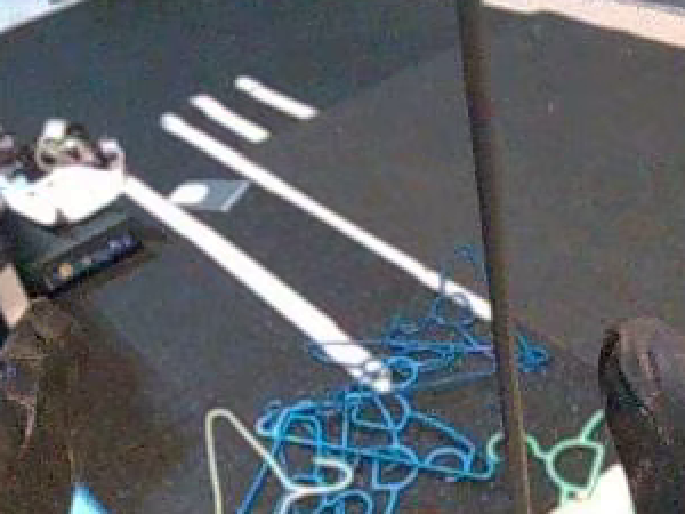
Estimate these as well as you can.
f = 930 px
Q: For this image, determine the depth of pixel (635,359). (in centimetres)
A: 9.9 cm
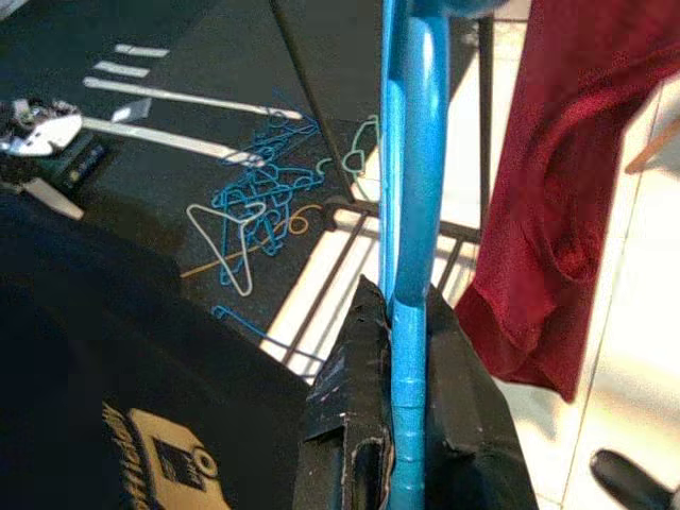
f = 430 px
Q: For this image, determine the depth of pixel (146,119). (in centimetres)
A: 154.4 cm
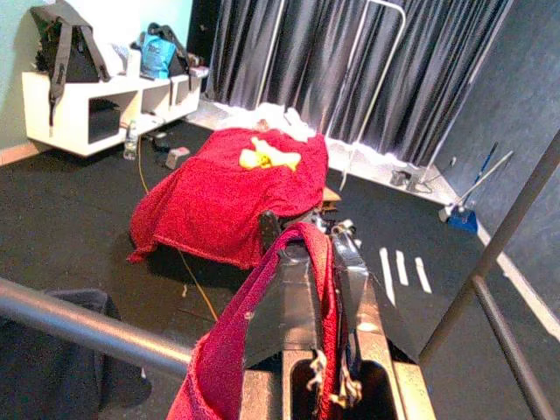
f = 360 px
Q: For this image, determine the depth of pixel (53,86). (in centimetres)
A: 160.9 cm
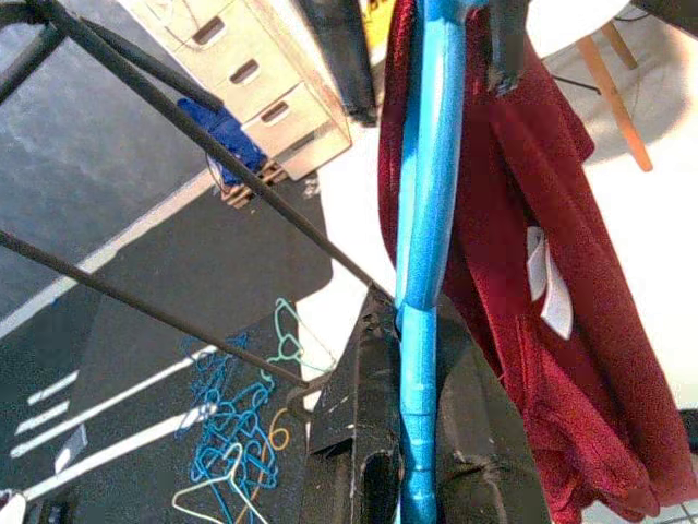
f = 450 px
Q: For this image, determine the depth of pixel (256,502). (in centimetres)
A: 100.5 cm
